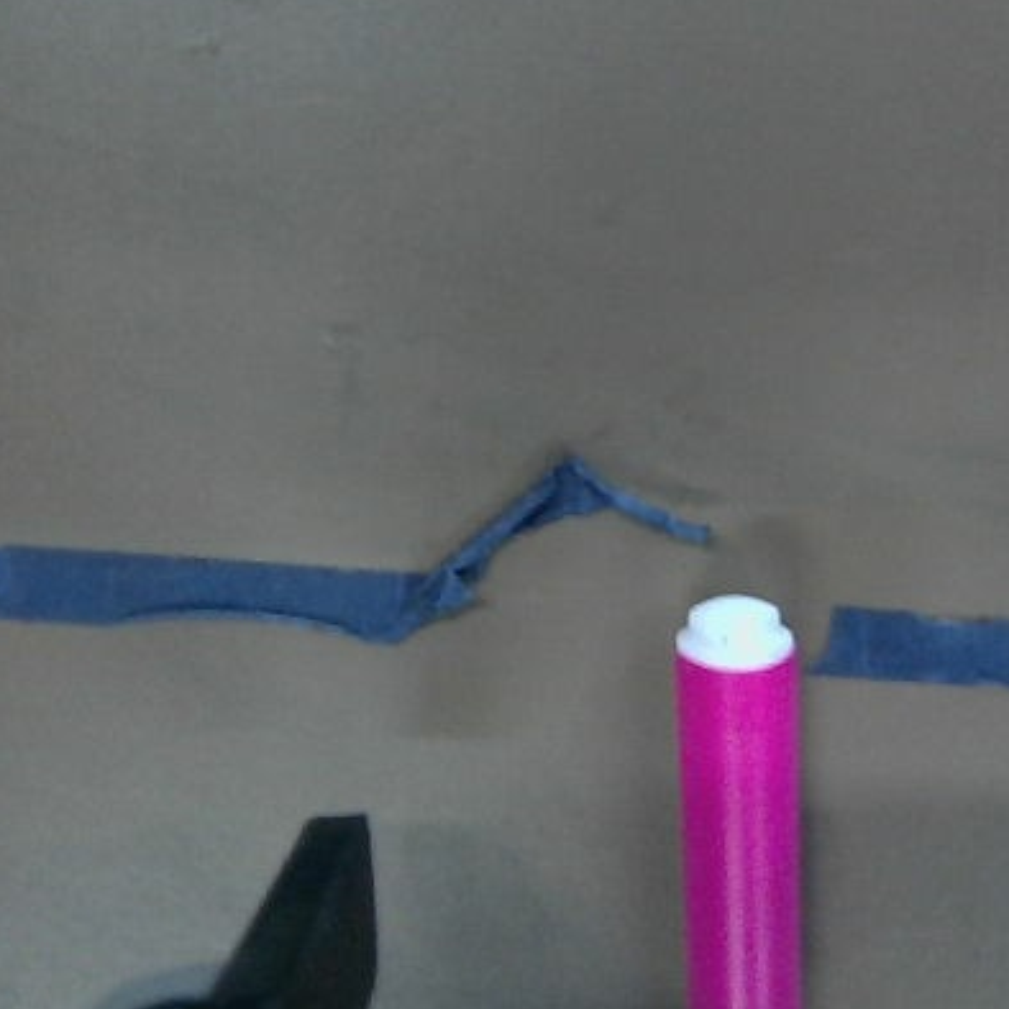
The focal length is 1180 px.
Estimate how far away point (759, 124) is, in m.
0.153
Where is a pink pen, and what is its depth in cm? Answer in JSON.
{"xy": [736, 646], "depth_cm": 15.1}
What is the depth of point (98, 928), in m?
0.162
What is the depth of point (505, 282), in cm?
15.4
